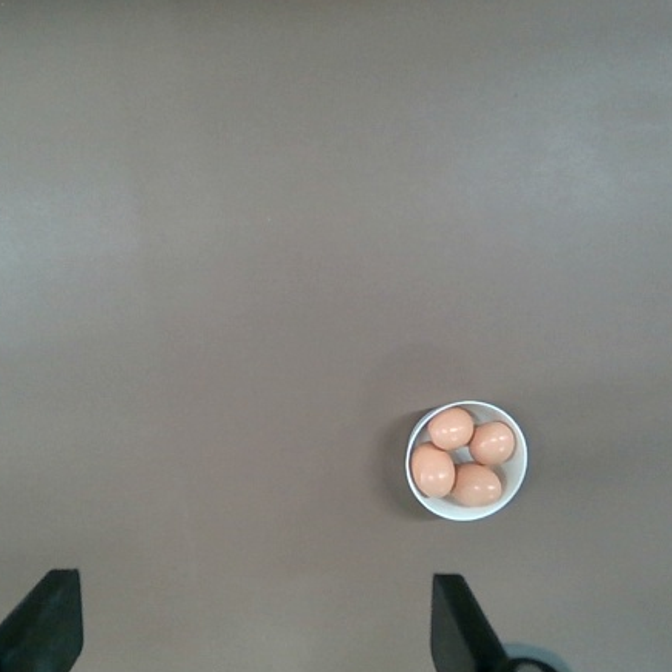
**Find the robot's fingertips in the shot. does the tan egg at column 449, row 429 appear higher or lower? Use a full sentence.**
In the shot, the tan egg at column 449, row 429 appears higher than the robot's fingertips.

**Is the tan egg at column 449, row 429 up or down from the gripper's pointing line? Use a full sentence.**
In the tool frame, pointing straight at the tan egg at column 449, row 429 requires the gripper to move down.

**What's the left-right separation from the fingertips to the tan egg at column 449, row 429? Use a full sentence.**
The left/right gap between the gripper fingers and the tan egg at column 449, row 429 measures 15.6 centimeters to the right.

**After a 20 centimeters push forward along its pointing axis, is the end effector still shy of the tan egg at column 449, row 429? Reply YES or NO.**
YES

